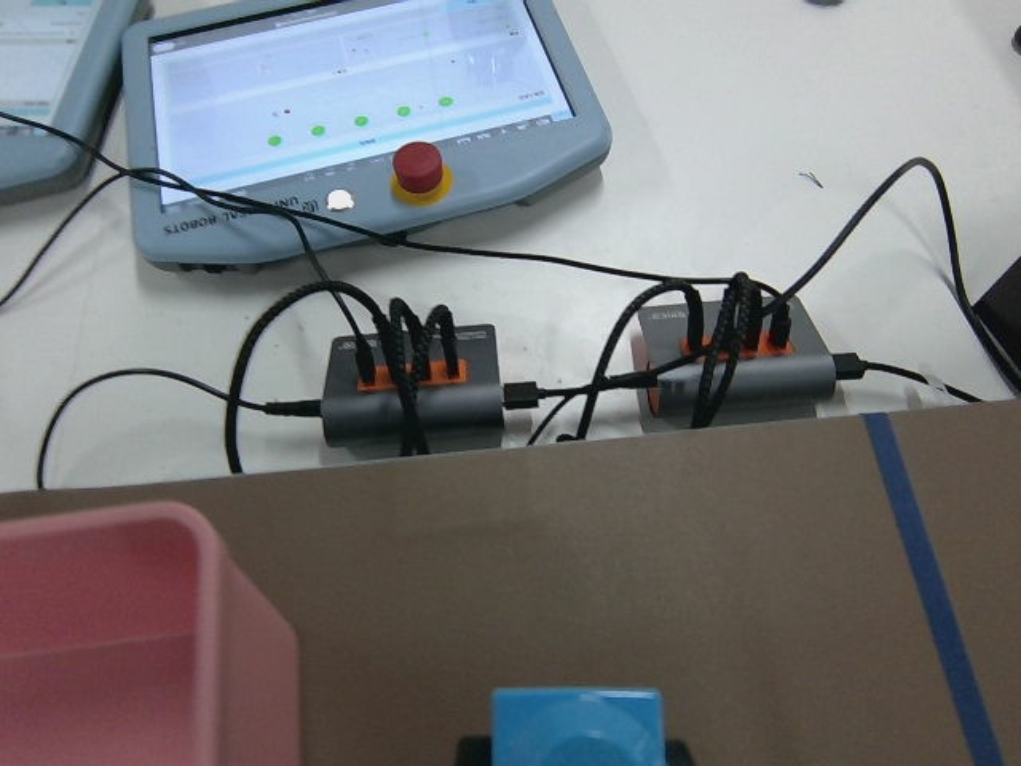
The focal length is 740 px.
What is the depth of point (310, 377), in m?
0.430
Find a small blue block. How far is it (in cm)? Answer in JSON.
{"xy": [575, 726], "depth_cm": 13.4}
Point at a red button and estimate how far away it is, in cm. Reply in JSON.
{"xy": [418, 166], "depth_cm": 43.0}
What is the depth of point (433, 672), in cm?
25.2
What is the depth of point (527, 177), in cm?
45.3
